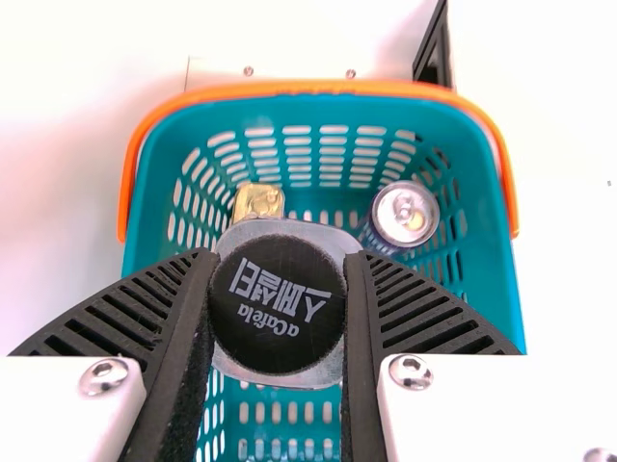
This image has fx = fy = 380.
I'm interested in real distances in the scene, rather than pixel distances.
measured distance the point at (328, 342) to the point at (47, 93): 0.583 m
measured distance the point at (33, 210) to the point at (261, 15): 0.386 m
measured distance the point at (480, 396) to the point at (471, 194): 0.247 m
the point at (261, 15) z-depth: 0.497 m
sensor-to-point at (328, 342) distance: 0.102 m
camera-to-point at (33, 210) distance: 0.466 m
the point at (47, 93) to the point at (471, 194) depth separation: 0.224 m
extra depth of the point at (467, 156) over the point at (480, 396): 0.227 m
